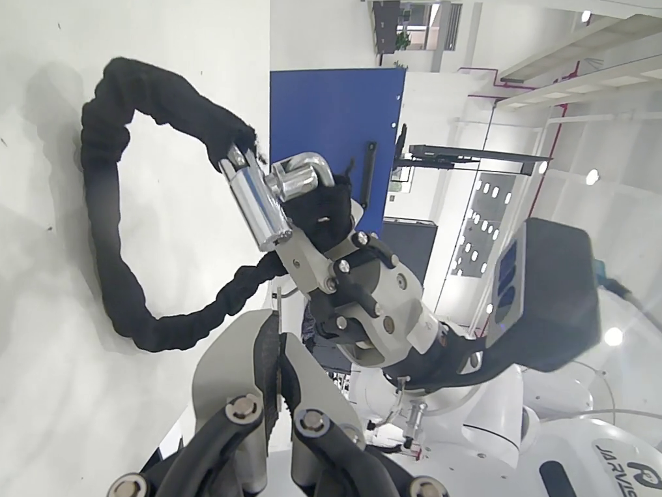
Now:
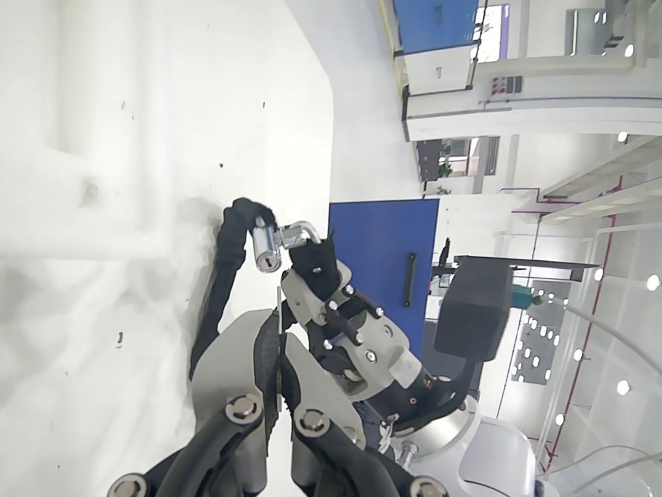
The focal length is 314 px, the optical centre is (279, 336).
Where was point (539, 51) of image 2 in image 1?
out of view
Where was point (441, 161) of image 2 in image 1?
[399, 29]
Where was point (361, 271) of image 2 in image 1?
hidden
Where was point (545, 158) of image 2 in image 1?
[507, 34]
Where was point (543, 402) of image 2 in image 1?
[476, 293]
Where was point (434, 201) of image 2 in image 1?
[400, 75]
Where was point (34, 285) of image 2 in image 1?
out of view
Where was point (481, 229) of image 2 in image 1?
[436, 115]
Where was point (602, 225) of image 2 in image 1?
[553, 115]
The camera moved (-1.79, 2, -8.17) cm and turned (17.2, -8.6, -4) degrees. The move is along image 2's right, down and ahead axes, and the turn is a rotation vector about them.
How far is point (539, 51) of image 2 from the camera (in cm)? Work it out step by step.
Same point in image 1: out of view, so can't triangulate
Depth by eye ≈ 414.1 cm
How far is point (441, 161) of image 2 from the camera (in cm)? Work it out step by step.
Same point in image 1: (399, 29)
Lens distortion: too large to triangulate
Depth by eye ≈ 611.2 cm
